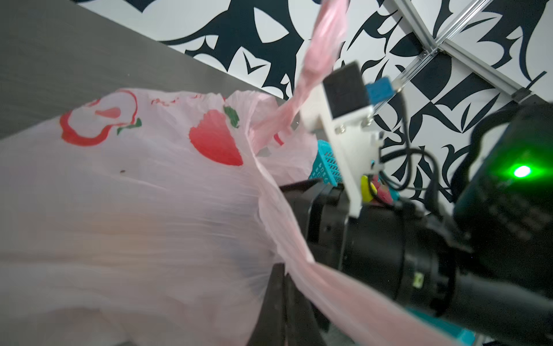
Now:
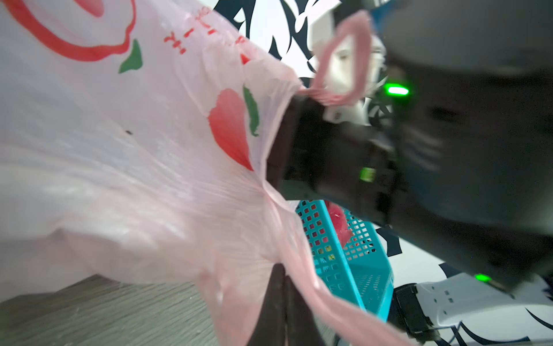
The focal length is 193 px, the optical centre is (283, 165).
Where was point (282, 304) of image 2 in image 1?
on the gripper
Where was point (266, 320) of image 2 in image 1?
on the gripper
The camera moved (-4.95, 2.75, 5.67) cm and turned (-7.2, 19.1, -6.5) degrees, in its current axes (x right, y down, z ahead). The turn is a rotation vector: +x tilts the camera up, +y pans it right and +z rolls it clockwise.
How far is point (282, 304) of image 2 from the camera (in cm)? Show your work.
Same point in image 1: it moves with the camera, so can't triangulate
Depth ≈ 6.8 cm
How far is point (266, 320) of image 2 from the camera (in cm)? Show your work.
Same point in image 1: it moves with the camera, so can't triangulate
Depth ≈ 6.2 cm
